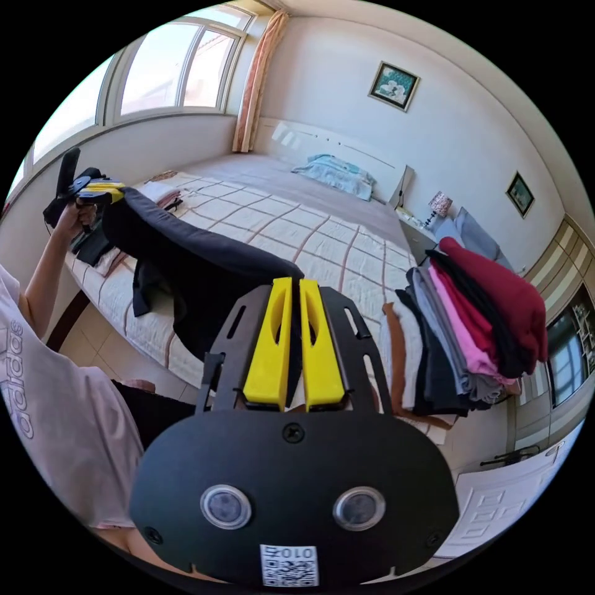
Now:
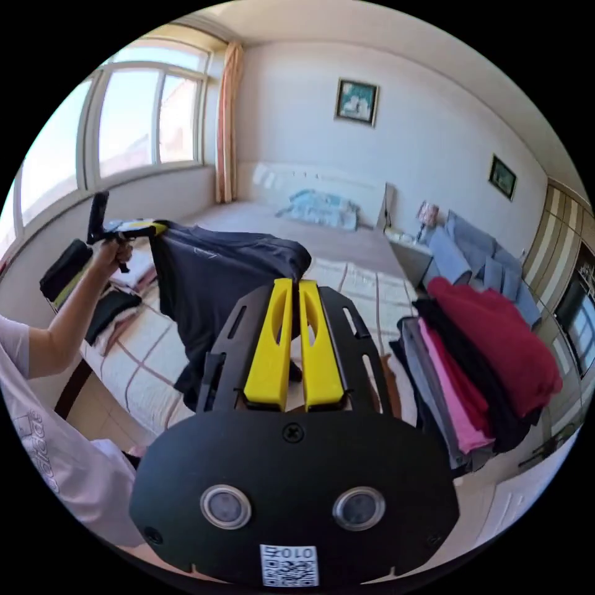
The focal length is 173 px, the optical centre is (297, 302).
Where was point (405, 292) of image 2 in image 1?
[408, 263]
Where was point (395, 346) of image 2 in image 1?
[401, 293]
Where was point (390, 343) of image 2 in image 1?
[396, 291]
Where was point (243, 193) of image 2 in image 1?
[261, 147]
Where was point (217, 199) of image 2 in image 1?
[233, 148]
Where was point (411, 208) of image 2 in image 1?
[425, 195]
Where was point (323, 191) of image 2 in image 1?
[343, 159]
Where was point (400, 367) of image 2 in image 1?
[406, 309]
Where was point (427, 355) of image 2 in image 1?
[436, 292]
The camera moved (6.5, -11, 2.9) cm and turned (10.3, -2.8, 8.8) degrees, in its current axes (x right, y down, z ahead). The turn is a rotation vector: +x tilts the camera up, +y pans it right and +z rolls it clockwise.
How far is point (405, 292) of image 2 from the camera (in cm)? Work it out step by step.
In image 1: (408, 263)
Lens distortion: too large to triangulate
Depth ≈ 80.9 cm
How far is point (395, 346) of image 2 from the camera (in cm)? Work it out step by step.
In image 1: (401, 293)
Lens distortion: too large to triangulate
Depth ≈ 41.9 cm
